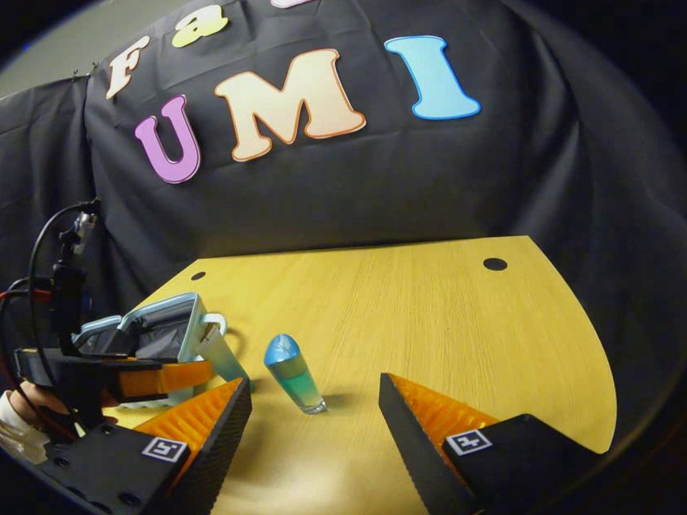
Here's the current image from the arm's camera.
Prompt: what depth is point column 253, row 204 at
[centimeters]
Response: approximately 70.9 centimeters

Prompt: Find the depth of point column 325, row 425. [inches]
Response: approximately 10.7 inches

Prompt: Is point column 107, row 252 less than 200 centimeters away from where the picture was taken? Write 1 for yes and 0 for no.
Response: 1

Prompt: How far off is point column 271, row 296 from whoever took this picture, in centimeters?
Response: approximately 58.2 centimeters

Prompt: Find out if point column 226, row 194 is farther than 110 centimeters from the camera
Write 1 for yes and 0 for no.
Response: 0

